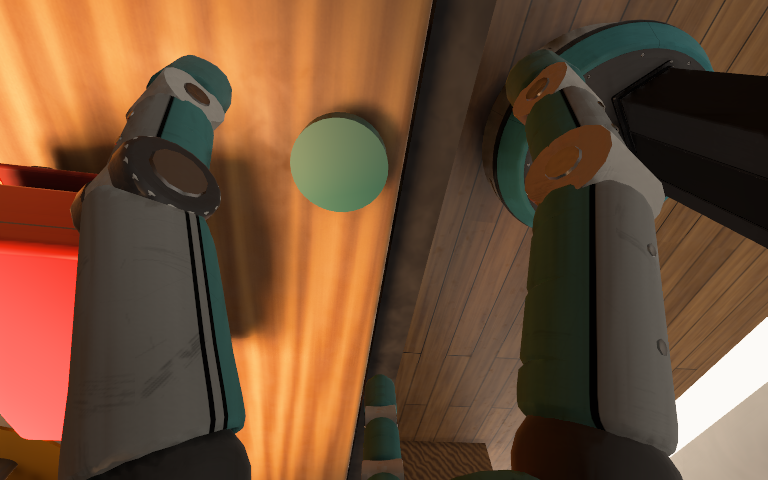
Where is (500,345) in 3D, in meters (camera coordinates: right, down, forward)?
(0.621, 0.562, 1.679)

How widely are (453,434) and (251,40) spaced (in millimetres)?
2481

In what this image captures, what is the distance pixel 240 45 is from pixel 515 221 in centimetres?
119.2

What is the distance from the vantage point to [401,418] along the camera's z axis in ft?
6.636

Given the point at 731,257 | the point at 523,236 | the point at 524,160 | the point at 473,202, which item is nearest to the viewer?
the point at 524,160

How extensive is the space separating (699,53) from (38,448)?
1.620 m

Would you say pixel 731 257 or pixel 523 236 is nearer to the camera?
pixel 523 236

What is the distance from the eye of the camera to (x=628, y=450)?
0.116 feet

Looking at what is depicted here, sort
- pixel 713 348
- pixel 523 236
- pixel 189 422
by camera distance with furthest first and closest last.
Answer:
1. pixel 713 348
2. pixel 523 236
3. pixel 189 422

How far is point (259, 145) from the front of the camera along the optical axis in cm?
33.5

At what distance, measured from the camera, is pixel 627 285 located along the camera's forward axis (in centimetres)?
4.4

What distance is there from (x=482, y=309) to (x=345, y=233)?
129.6cm

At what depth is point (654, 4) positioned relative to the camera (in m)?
0.905

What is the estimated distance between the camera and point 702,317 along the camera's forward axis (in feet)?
5.342

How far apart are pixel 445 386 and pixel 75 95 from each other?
196.3 cm

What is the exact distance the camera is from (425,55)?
0.347 m

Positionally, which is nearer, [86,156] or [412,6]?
[412,6]

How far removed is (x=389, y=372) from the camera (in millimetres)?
633

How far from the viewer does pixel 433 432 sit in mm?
2133

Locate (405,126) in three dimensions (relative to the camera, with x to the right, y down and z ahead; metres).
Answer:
(0.023, -0.120, 0.333)

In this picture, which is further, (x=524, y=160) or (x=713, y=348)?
(x=713, y=348)

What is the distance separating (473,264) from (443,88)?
43.62 inches

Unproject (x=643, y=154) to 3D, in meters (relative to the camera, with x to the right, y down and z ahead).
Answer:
(0.680, -0.224, 0.826)
